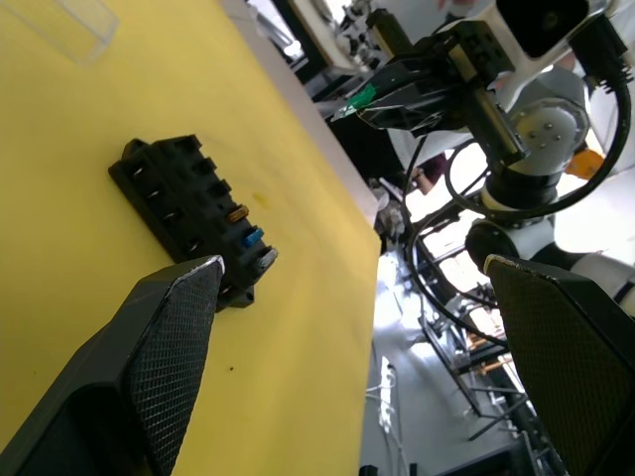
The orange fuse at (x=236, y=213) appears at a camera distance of 218 millimetres.
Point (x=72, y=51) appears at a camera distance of 219 millimetres.
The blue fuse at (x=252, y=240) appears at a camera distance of 217 millimetres.
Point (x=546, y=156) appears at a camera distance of 284 millimetres.
